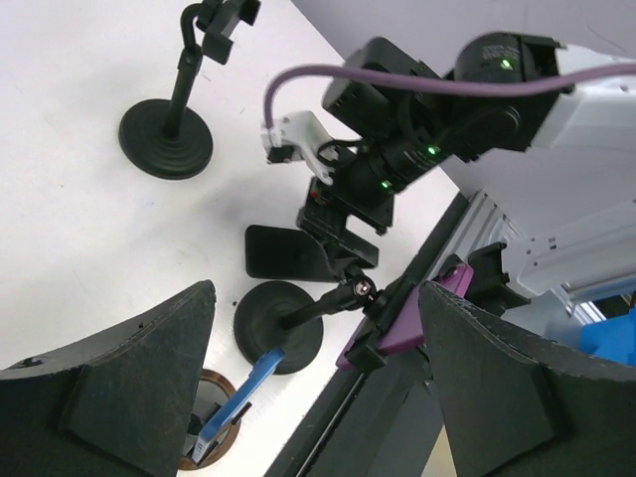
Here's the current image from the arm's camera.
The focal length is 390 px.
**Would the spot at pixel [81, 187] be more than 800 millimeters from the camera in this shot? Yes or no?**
No

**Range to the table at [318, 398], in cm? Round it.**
46 centimeters

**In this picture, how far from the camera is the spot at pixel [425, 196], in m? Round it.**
0.71 meters

